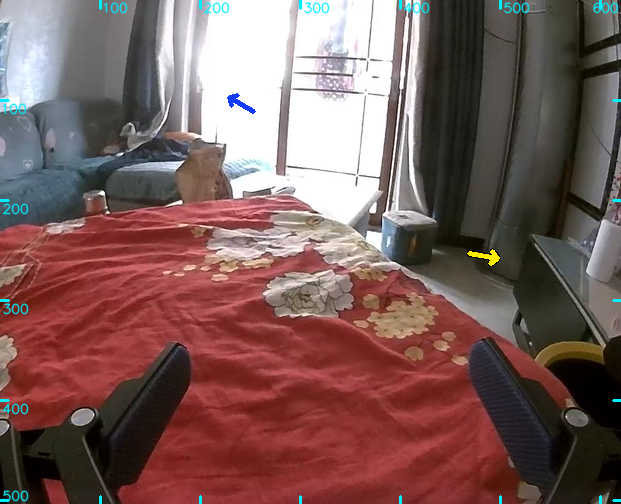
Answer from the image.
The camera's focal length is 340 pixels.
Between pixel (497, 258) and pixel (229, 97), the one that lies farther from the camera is pixel (229, 97).
